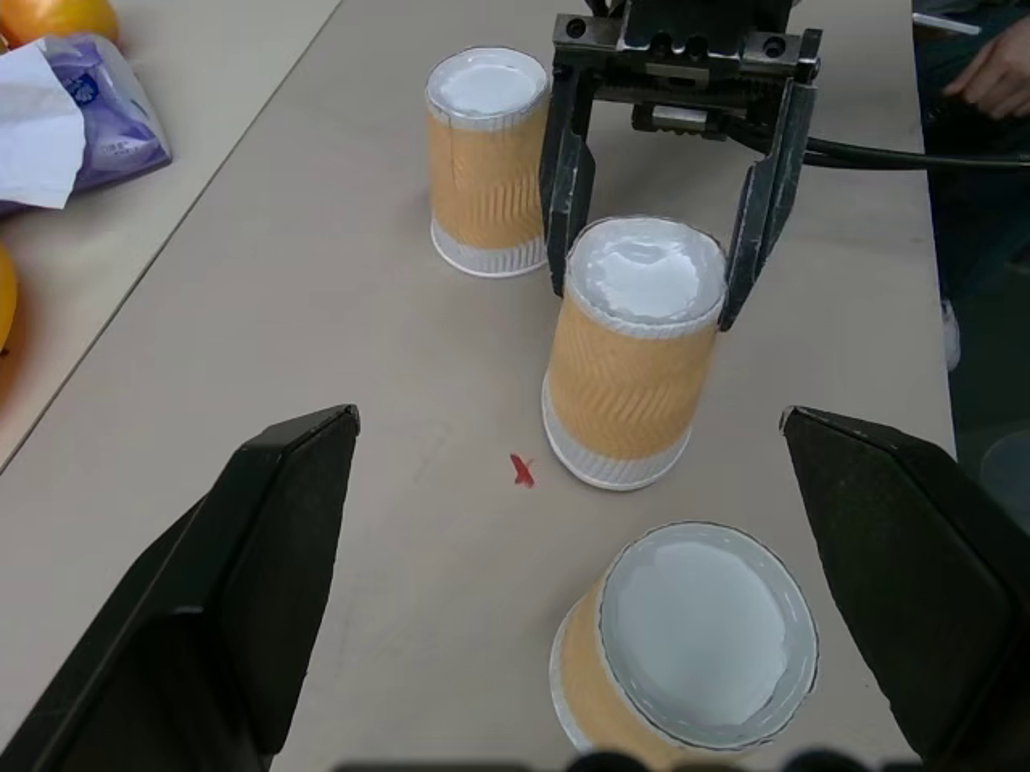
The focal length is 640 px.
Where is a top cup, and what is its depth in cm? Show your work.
Location: (488, 95)
Edge pixels: (487, 49), (487, 275)
Apparent span = 275 - 49 = 226 px
Physical span: about 10.1 cm
Distance from the camera = focal length * physical span / apparent span = 640 * 10.1 / 226 = 28.6 cm
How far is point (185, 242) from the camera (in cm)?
34.1
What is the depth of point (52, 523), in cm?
26.2
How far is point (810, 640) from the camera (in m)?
0.146
